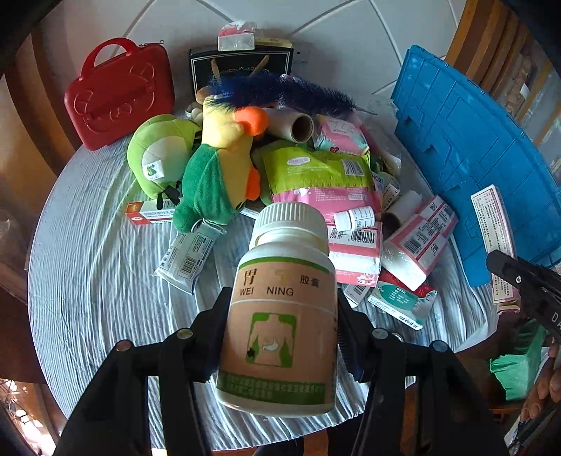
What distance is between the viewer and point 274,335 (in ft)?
0.235

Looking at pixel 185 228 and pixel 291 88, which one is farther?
pixel 291 88

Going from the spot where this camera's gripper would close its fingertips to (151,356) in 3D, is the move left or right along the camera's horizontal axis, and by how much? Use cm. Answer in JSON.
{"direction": "left", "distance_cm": 5.0}

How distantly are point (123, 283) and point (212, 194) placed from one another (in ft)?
0.746

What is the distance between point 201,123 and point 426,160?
19.65 inches

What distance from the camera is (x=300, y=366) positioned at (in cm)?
6.7

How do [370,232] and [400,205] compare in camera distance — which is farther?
[400,205]

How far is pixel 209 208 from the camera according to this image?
0.245 metres

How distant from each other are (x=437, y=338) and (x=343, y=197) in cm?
31.6

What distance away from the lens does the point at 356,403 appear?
23.6 cm

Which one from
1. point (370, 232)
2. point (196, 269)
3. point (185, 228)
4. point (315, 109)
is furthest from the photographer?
point (315, 109)

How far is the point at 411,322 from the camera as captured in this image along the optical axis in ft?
0.890

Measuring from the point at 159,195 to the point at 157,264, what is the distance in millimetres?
111

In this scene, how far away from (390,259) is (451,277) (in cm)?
20.0

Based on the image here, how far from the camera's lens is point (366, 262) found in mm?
242

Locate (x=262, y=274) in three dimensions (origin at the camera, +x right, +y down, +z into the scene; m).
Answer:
(-0.007, 0.015, 0.087)

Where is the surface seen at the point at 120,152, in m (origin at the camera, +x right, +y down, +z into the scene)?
(-0.422, -0.225, 0.421)

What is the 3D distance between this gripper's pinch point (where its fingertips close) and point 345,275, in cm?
15.6

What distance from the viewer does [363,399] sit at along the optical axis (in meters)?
0.239

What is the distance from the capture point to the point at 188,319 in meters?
0.274

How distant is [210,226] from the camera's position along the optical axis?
323 millimetres

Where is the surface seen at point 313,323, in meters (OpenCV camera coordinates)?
(0.013, 0.033, 0.077)

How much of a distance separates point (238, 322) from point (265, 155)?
260mm

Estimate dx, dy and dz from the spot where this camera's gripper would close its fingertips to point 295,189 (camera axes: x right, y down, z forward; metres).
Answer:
(0.019, -0.096, 0.141)

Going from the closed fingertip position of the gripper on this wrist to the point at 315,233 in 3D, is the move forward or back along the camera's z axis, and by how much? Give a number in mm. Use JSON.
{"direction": "back", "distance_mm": 21}

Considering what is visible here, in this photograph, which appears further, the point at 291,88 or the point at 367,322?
the point at 291,88

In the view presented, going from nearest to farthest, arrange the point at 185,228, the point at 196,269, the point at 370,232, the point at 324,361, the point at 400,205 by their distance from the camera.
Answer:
the point at 324,361, the point at 185,228, the point at 370,232, the point at 196,269, the point at 400,205
